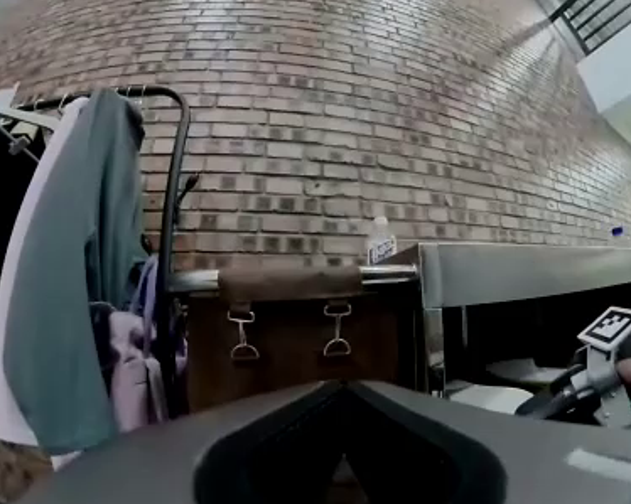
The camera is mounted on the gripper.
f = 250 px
### Of point (326, 218) and point (198, 316), is the latter farther from the camera? Answer yes or no.
no

### Checking: how far is point (243, 250) from my camera right now, in inches?
about 28.0 inches

### Need depth of point (265, 218) from the camera. (Unit: inches)
about 29.0 inches

### What's the distance from my viewpoint to point (420, 326), in inches?
about 10.7 inches

### What depth would a depth sensor at the camera report for point (496, 363), in inches?
about 21.0 inches

